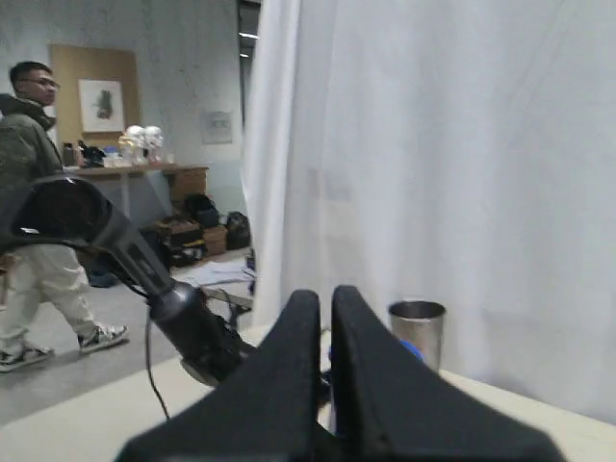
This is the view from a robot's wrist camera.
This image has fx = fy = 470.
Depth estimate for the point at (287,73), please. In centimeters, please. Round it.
104 centimeters
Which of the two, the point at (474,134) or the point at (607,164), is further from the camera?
The point at (474,134)
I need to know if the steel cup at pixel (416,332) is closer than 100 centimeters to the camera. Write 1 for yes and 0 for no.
1
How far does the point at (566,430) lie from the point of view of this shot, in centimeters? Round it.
66 centimeters
